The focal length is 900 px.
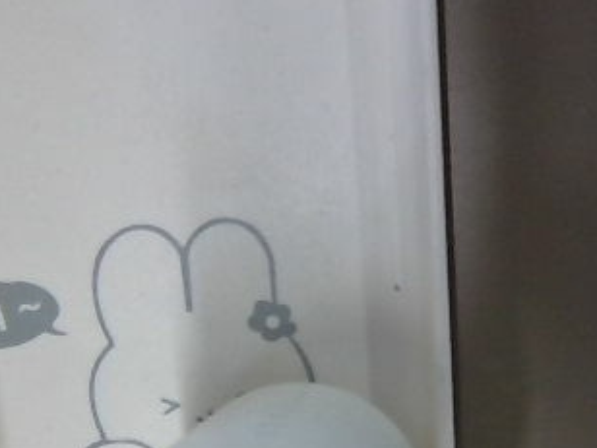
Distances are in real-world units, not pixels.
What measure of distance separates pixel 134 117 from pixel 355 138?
0.158 ft

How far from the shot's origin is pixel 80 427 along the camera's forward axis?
0.215 meters

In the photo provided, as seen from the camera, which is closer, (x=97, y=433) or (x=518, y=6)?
(x=518, y=6)

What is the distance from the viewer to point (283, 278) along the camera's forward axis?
204 mm

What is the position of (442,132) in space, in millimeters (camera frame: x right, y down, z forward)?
(32, -20, 198)

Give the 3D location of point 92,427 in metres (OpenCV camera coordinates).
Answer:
(-0.048, 0.048, 0.215)

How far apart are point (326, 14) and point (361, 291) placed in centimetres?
6.0

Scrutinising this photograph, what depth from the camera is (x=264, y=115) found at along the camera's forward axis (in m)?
0.199

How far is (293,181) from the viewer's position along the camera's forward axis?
7.89 inches

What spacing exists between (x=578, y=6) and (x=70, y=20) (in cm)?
10.8

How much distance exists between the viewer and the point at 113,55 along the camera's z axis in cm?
20.2

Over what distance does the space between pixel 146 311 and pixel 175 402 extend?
0.074 ft

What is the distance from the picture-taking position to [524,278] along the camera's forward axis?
7.80 inches

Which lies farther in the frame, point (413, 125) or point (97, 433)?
point (97, 433)

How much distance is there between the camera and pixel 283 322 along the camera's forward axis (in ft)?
0.673

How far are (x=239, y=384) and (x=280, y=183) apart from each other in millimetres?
48

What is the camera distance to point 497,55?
0.193 metres

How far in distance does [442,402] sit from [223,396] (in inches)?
2.01

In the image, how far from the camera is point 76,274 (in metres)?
0.210

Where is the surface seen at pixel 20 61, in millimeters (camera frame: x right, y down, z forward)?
(-59, -34, 205)
